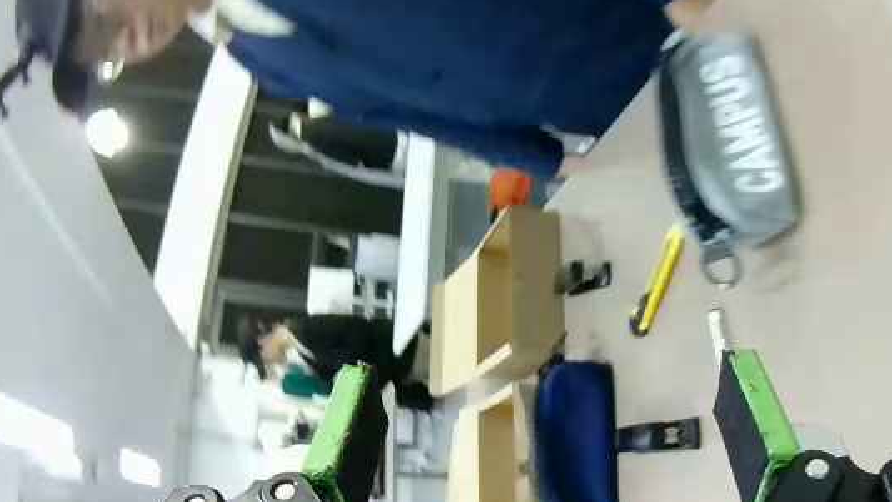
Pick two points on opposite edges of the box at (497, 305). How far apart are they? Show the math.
Real size: about 26.7 cm
Edge pixels: (497, 220), (497, 379)
Size in the image = 379 - 220 = 159 px
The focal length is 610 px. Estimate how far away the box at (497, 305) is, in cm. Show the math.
Depth = focal length * real size / size in the image = 610 * 26.7 / 159 = 102.4 cm
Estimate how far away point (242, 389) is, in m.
5.29
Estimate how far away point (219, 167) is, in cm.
510.4
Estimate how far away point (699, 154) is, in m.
0.54
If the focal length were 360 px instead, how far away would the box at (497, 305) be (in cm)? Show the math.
Depth = focal length * real size / size in the image = 360 * 26.7 / 159 = 60.5 cm
